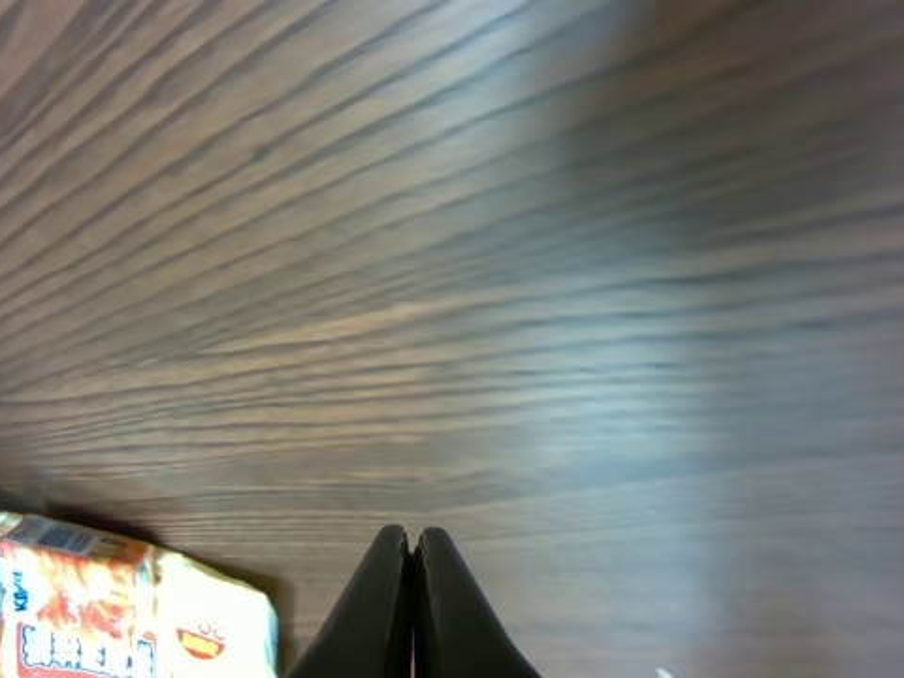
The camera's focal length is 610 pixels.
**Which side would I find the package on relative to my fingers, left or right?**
Left.

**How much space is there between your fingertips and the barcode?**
About 29.1 cm.

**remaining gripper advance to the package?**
About 15.3 cm.

